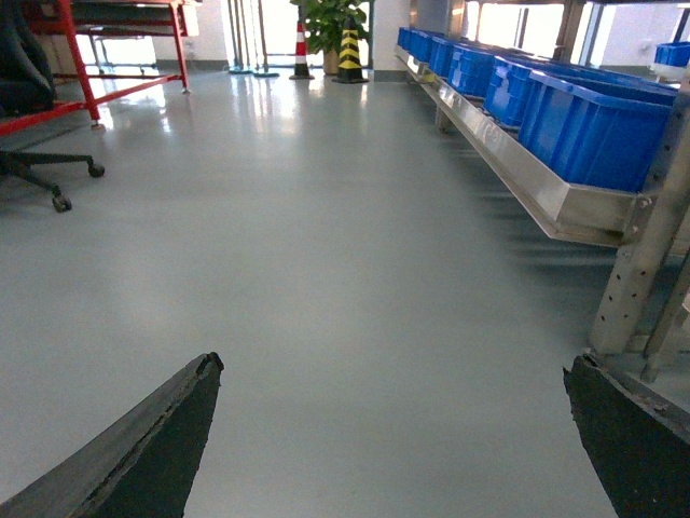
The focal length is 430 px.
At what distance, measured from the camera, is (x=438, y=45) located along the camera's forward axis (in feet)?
6.732

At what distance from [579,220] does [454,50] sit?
48.35 inches

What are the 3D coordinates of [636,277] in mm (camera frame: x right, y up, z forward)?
(522, -16, 792)

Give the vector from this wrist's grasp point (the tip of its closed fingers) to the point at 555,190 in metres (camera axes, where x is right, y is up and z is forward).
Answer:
(0.374, 0.171, 0.713)

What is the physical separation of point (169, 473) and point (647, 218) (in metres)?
0.867

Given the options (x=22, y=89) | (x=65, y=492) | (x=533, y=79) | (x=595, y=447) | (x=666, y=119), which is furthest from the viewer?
(x=22, y=89)

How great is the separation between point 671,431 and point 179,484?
8.9 centimetres

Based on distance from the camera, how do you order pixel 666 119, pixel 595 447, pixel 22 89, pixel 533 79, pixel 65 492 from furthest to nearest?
pixel 22 89, pixel 533 79, pixel 666 119, pixel 595 447, pixel 65 492

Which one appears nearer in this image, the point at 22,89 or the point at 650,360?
the point at 650,360

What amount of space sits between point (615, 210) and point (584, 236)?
0.227 ft

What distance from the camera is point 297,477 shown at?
0.676 metres

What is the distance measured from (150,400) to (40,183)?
74.00 inches

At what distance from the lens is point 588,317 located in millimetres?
1047

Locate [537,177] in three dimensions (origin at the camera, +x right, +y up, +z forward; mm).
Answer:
(383, 190, 895)

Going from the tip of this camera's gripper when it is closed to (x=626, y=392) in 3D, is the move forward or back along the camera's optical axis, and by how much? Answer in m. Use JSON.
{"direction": "back", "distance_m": 0.019}

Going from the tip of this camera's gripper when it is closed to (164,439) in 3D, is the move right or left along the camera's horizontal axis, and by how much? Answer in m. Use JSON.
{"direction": "left", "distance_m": 0.044}

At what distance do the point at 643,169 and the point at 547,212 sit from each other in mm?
177

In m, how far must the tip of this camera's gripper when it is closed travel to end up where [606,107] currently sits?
0.828

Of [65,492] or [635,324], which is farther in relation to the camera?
[635,324]

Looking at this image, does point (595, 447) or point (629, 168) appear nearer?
point (595, 447)

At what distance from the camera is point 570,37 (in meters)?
2.263

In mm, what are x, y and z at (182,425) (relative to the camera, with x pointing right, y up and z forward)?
(-34, -31, 85)

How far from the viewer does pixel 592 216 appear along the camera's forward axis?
0.790 metres

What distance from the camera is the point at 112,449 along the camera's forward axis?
71mm

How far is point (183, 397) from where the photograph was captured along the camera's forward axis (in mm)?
85

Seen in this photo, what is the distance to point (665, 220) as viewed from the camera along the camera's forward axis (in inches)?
28.79

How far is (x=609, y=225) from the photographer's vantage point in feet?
2.628
